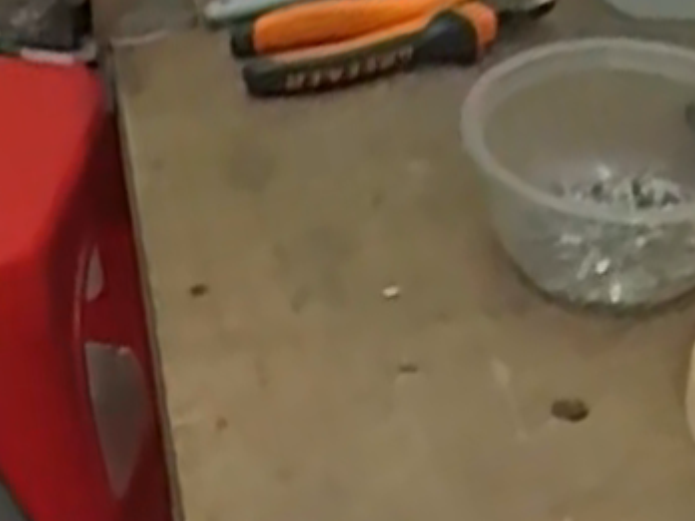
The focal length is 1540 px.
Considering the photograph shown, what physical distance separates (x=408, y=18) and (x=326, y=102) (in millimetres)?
56

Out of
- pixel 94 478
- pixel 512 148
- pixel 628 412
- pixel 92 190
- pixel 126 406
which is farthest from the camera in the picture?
pixel 126 406

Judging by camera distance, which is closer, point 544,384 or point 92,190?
point 544,384

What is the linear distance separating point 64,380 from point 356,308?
56.9 centimetres

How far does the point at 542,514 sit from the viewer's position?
511 millimetres

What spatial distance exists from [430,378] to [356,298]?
0.158 ft

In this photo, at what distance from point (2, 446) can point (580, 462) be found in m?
0.708

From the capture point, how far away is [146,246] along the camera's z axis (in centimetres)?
61.7

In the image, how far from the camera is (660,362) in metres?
0.553

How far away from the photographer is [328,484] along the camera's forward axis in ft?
1.680

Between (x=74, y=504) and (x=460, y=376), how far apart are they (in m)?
0.686

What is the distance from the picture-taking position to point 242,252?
0.600m

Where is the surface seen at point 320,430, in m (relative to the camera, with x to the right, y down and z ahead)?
(-0.010, 0.058, 0.534)

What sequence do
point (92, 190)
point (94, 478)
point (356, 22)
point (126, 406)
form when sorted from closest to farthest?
point (356, 22), point (92, 190), point (94, 478), point (126, 406)

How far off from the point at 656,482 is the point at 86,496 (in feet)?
2.419

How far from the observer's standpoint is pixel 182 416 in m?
0.541

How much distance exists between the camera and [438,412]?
54.7 cm

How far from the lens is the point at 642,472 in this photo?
521 mm

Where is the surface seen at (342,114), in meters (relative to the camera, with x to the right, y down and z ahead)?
(-0.002, -0.064, 0.679)

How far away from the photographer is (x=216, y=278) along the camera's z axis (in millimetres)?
597

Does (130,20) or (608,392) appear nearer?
(608,392)

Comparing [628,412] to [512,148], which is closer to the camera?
[628,412]

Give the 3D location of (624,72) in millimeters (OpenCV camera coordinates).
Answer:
(107, -73, 607)
